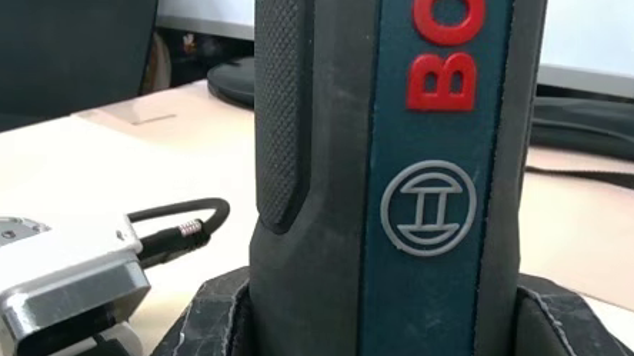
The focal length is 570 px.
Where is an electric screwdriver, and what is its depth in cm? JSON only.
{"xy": [401, 2], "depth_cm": 5.9}
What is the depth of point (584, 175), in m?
0.507
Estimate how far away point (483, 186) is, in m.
0.066
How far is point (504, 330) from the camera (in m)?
0.076
